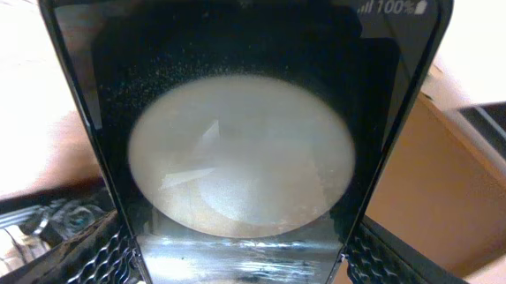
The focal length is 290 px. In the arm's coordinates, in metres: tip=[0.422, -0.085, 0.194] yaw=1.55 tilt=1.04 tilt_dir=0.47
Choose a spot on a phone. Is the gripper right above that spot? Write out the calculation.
Phone: pixel (245, 69)
Where the gripper would land: (241, 227)
Gap right in the picture: about 0.022 m
Gap up in the picture: about 0.044 m
Picture right, in the arm's axes = (cos(yaw), sin(yaw)) = (cos(1.55), sin(1.55)) = (0.021, 1.000)
Picture up, in the arm's axes = (-sin(yaw), cos(yaw)) = (-1.000, 0.021)
Move = gap right * picture right + gap up * picture up = 0.022 * (0.021, 1.000) + 0.044 * (-1.000, 0.021) = (-0.044, 0.023) m
Target = tip + move = (0.422, -0.085) + (-0.044, 0.023) = (0.378, -0.062) m
Distance to move = sqrt((-0.044)^2 + 0.023^2) = 0.050 m
Lined up (within 0.02 m)? 0.050 >= 0.02, so no
